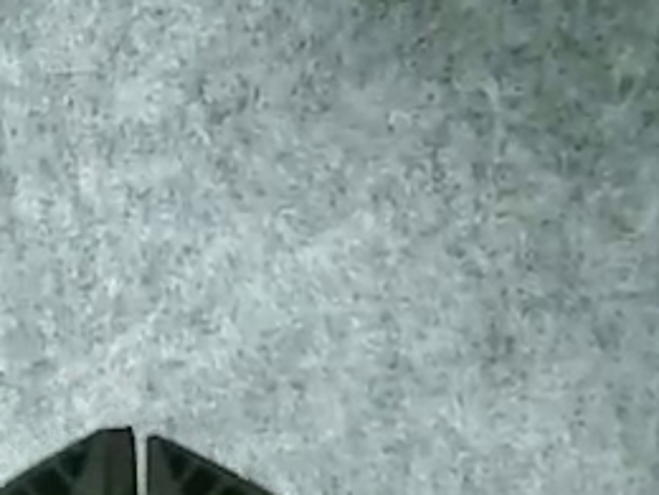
Input: The spot at pixel <632, 59> is less than 120 mm from camera, true?
Output: No
Input: Give me the depth of the spot at pixel <579, 100>.
Output: 204 mm
Input: I'd like the distance from the camera to the spot at pixel <546, 156>.
Output: 206 mm
Input: depth of the spot at pixel <624, 72>
Output: 204 mm
Input: Give me the depth of the spot at pixel <561, 13>.
Output: 202 mm
Input: Would you say the spot at pixel <31, 158> lies more than 300 mm from where the camera is?
Output: No
